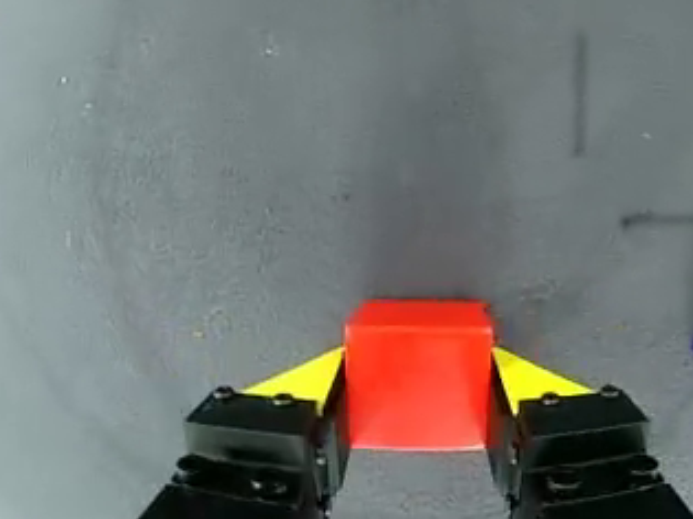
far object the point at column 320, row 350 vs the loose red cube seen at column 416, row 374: The point at column 320, row 350.
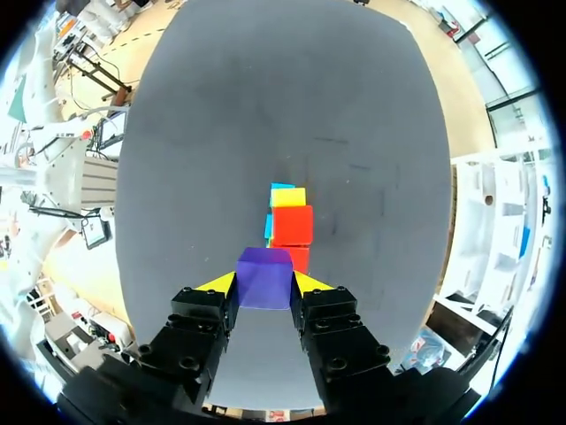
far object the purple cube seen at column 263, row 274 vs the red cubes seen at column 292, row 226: The red cubes.
